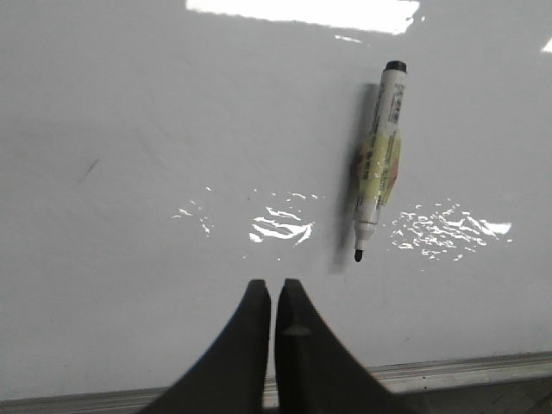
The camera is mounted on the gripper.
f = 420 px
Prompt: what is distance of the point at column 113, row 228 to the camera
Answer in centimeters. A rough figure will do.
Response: I'd estimate 24 centimeters.

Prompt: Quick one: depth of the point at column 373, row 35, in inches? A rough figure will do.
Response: The depth is 11 inches.

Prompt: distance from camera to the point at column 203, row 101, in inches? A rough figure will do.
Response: 10 inches.

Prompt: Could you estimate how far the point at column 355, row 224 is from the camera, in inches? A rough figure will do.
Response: It's roughly 11 inches from the lens.

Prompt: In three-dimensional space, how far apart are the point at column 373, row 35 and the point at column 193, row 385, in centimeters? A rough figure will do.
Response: roughly 26 centimeters

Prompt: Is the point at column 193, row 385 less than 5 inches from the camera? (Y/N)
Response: Y

